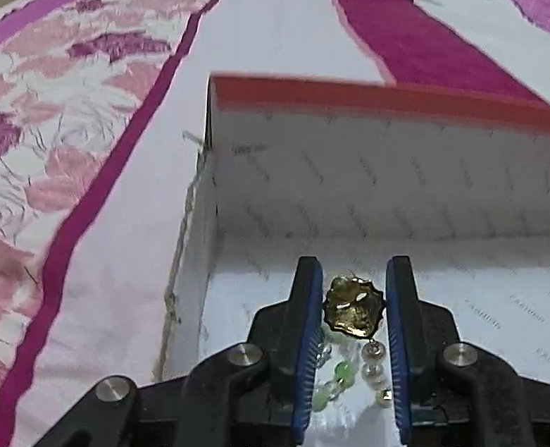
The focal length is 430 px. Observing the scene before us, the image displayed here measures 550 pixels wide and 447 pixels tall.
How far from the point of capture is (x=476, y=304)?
193 millimetres

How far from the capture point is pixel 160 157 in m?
0.270

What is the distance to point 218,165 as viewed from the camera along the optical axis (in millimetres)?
199

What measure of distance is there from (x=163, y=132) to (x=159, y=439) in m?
0.249

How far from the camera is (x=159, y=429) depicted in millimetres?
72

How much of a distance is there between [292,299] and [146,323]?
0.337 feet

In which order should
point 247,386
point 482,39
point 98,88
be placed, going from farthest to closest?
point 482,39, point 98,88, point 247,386

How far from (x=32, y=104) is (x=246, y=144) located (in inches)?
9.12

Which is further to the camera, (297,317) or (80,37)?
(80,37)

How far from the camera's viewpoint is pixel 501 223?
0.227 meters

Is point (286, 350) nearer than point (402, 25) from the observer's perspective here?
Yes

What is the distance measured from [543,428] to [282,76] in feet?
0.502

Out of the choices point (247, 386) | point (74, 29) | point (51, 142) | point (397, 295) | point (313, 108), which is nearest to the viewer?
point (247, 386)

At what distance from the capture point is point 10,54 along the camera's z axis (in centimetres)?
41.7

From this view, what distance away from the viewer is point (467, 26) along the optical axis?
62.5 cm

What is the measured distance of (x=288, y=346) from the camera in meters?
0.086

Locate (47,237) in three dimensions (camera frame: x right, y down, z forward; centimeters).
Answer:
(-11.9, 1.0, 20.3)

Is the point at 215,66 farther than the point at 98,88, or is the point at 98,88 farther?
the point at 215,66

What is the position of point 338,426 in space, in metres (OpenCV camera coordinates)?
(0.020, 0.076, 0.148)

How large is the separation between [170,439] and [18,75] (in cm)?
41.9

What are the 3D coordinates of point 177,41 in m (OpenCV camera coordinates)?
(-0.114, -0.196, 0.444)

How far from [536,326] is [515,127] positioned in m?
0.099

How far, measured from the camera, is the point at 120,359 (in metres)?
0.167
